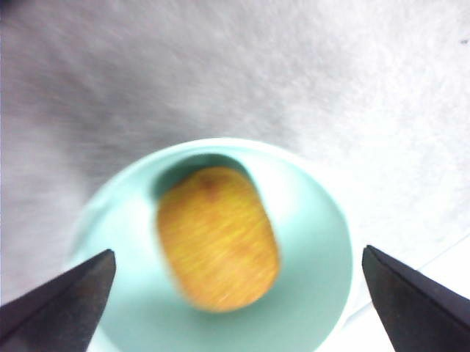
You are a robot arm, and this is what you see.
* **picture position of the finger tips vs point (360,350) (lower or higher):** higher
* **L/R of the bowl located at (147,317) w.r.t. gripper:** left
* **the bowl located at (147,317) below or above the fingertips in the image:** below
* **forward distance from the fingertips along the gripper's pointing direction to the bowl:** 3.2 cm
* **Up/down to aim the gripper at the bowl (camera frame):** down
